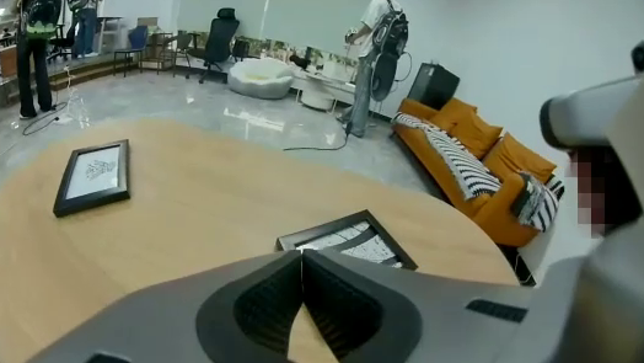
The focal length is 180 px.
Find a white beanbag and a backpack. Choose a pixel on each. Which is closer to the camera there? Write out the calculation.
White beanbag: pixel (261, 78), depth ≈ 228.5 cm
Backpack: pixel (379, 49), depth ≈ 143.4 cm
Compare the depths: 143.4 < 228.5
Answer: backpack
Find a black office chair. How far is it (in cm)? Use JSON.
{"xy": [223, 37], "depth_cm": 235.5}
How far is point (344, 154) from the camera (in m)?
1.468
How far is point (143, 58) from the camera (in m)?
2.456
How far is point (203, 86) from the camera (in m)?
2.199
